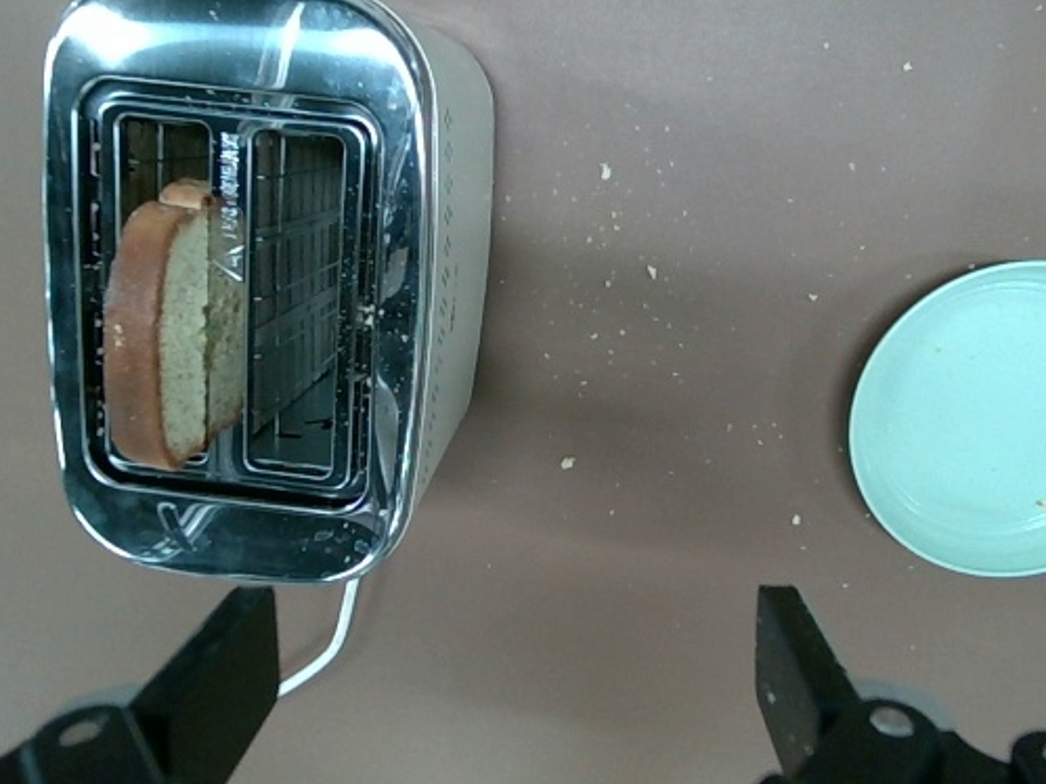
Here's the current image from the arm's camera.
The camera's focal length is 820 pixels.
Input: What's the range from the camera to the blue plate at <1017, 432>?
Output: 50.0 cm
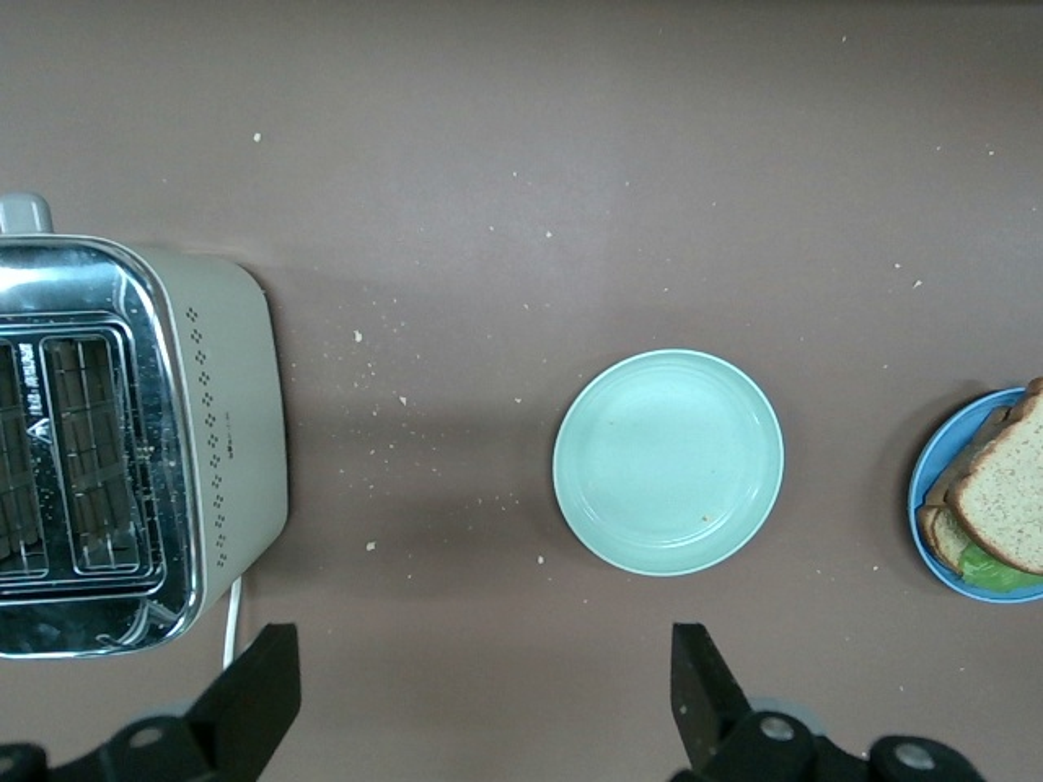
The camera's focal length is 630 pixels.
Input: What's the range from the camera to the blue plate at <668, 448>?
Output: 55.5 cm
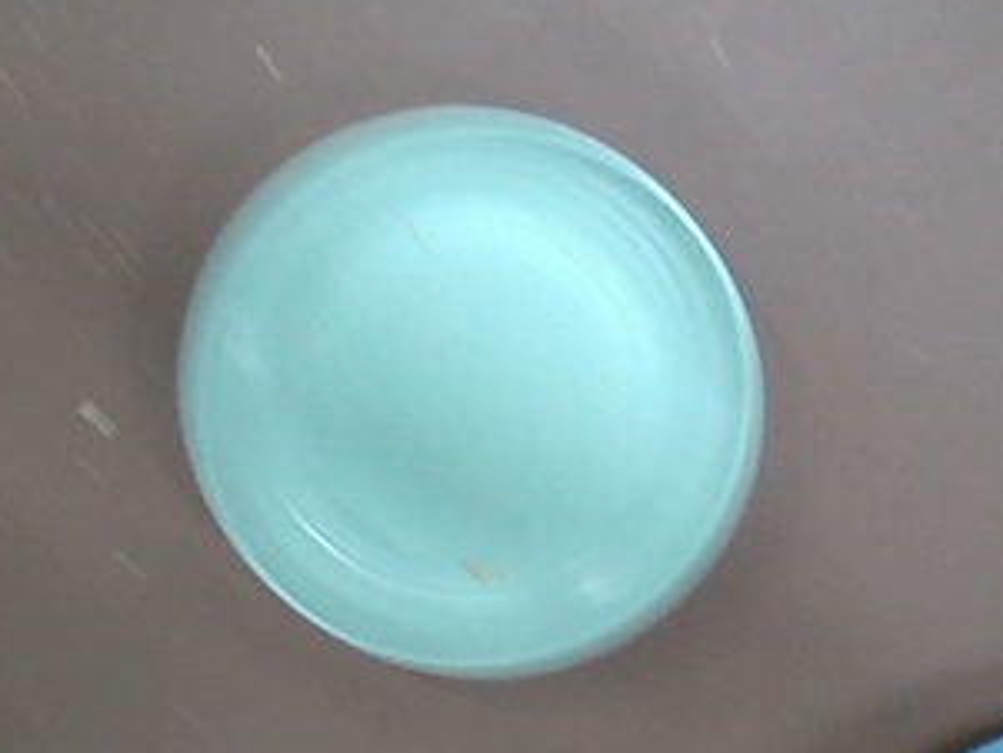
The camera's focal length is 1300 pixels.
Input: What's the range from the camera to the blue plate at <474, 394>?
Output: 47.1 cm
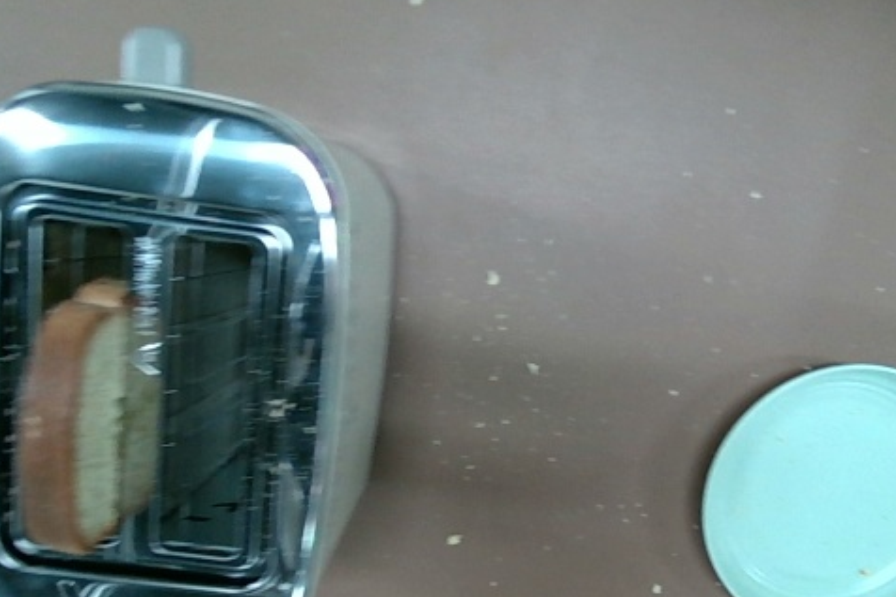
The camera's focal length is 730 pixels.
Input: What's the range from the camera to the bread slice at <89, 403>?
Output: 26.9 cm
